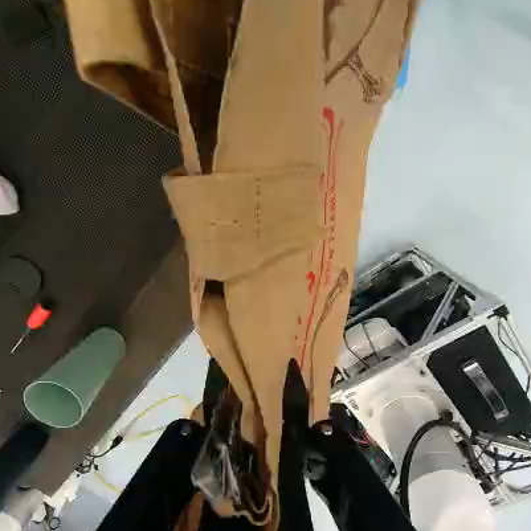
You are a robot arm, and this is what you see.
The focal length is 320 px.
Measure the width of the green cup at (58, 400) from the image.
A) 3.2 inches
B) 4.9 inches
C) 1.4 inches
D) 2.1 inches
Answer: A
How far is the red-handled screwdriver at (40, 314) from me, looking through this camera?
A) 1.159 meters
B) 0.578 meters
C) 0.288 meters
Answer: B
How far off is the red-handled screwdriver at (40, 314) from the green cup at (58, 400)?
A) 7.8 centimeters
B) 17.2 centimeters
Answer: B
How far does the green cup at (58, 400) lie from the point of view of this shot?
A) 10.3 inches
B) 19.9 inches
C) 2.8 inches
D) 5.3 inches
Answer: B
